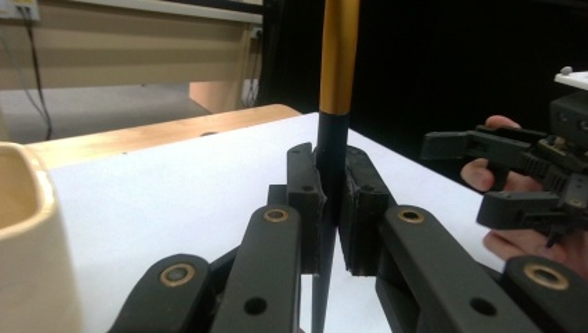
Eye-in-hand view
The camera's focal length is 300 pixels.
- Guess how far the spot at [380, 158] is from the lens. Answer in centimetres.
- ~51.7 centimetres
- Measure how far the spot at [156, 204] and the spot at [60, 50] are from each other. Answer in centimetres.
- ~132.9 centimetres
- What distance is the spot at [22, 164] from the camera at? Answer in centimetres.
- ~16.7 centimetres
- Work out which of the spot at [223, 25] and the spot at [384, 253] is closer to the camera.
- the spot at [384, 253]
- From this vantage point, how far off is the spot at [182, 81]? Answer in centimetres.
- ~166.5 centimetres
- How far apart are the spot at [223, 25] and the spot at [22, 164] in real space, point to point? Answer in centimetres.
- ~170.6 centimetres
- Determine whether the spot at [60, 50] or the spot at [156, 204] is closer to the camera.
- the spot at [156, 204]
